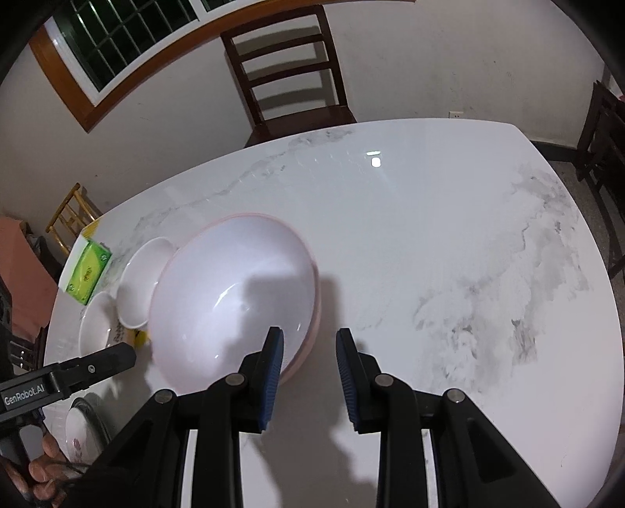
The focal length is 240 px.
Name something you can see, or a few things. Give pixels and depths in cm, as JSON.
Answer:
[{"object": "dark wooden chair", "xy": [289, 74], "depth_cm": 59.6}, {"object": "pink bowl", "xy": [231, 296], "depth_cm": 23.4}]

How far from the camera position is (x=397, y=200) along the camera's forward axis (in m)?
0.26

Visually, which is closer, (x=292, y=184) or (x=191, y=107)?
(x=292, y=184)

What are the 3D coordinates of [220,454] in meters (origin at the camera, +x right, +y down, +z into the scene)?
(-0.022, 0.047, 0.045)

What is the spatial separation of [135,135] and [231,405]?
1.25m

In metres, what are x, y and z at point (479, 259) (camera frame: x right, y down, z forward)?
(0.175, -0.011, 0.200)

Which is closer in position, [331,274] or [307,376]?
[307,376]

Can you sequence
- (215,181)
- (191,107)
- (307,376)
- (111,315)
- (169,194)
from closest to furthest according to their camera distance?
(307,376) → (111,315) → (215,181) → (169,194) → (191,107)

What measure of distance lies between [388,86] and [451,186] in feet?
2.60

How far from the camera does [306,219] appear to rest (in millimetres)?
279

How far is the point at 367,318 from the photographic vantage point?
208mm

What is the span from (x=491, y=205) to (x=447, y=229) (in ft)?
0.26

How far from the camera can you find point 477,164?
0.26m

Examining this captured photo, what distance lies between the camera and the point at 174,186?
42.0 cm

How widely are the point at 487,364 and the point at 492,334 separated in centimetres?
2.9

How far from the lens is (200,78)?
631mm

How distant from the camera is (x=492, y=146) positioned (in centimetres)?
26.4

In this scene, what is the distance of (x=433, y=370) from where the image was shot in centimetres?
17.0
